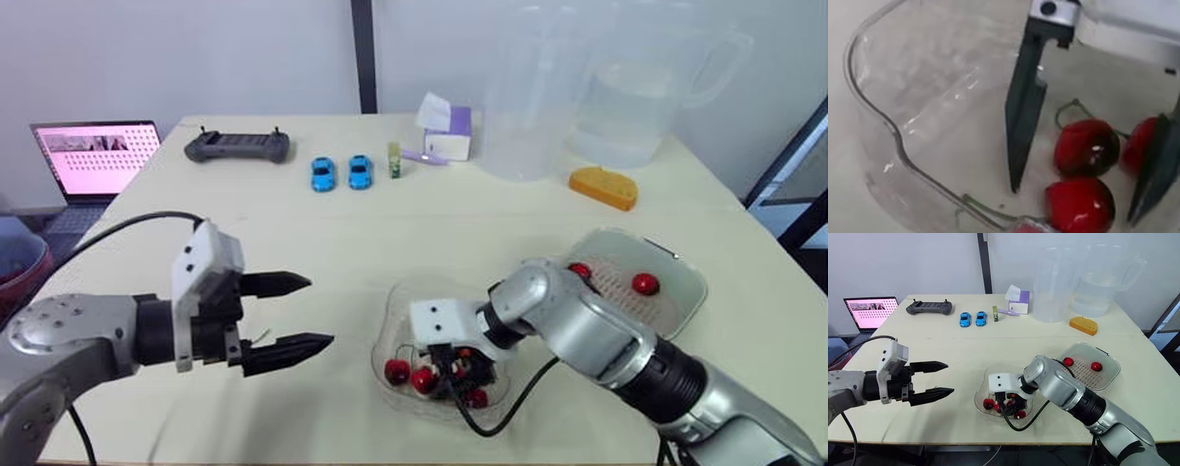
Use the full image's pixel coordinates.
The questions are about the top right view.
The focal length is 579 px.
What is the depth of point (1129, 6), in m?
0.164
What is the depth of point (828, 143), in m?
0.287
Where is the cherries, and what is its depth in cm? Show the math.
Location: (1081, 203)
Edge pixels: (1049, 214), (1113, 204)
Apparent size = sqrt((1113 - 1049)^2 + (214 - 204)^2) = 65 px
True size: about 2.7 cm
Distance = focal length * true size / apparent size = 579 * 2.7 / 65 = 24.1 cm
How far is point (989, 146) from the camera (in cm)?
29.4
